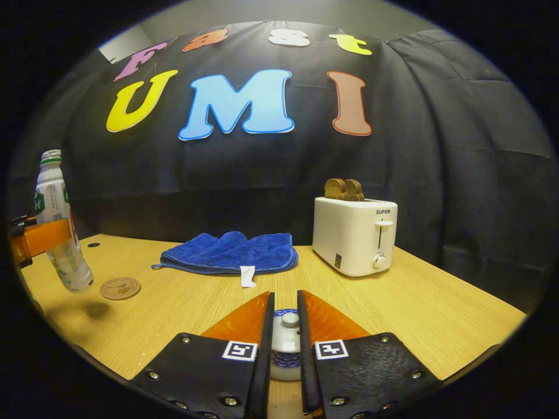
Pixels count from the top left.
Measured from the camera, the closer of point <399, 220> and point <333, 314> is point <333, 314>.
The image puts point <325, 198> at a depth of 17.0 inches.
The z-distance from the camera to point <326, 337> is 2.7 inches.
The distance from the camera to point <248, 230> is 22.2 inches.
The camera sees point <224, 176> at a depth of 21.0 inches.
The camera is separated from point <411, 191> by 20.0 inches.
